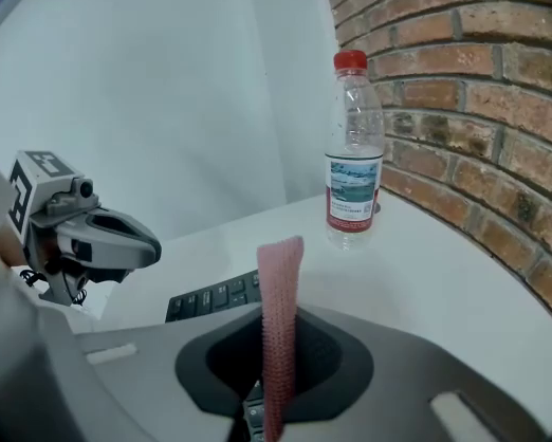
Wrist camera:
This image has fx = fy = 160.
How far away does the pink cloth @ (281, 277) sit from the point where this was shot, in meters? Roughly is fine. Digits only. 0.09
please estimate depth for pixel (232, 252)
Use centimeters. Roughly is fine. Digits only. 25
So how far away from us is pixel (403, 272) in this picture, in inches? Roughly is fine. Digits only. 6
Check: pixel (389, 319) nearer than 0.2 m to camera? yep
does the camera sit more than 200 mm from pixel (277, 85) yep
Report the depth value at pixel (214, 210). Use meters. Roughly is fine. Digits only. 0.46
